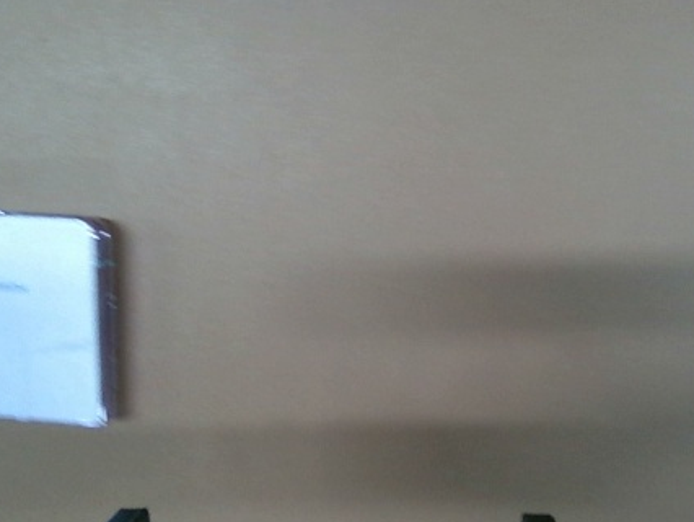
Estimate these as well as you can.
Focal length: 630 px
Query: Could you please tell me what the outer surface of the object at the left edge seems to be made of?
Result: It seems to have a shiny, smooth surface, like plastic film or glossy packaging.
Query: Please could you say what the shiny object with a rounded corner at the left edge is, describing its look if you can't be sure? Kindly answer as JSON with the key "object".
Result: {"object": "flat, pale box-like item with a dark side"}
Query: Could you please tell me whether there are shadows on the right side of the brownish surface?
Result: Yes, there are soft, dark shadows on the right side of the surface.
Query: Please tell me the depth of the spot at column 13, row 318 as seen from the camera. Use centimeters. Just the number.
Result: 26.2
